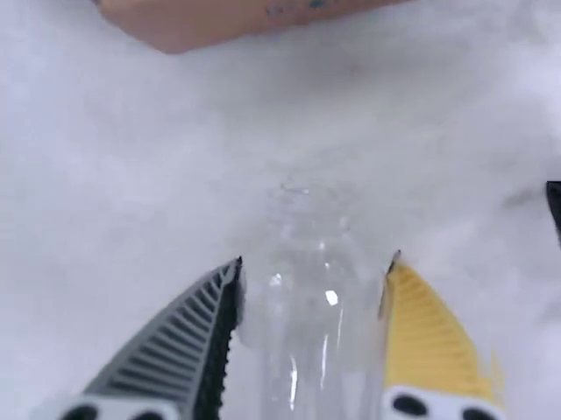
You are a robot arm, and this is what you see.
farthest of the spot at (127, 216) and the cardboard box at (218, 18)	the spot at (127, 216)
